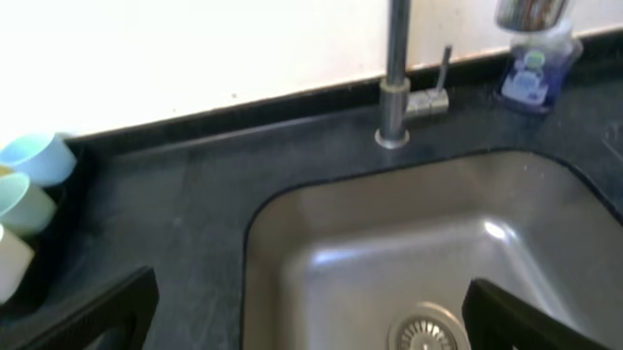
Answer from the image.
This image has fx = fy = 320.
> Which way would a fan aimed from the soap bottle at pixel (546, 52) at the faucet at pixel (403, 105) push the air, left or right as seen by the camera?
left
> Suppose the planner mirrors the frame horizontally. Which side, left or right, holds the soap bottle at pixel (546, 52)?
left
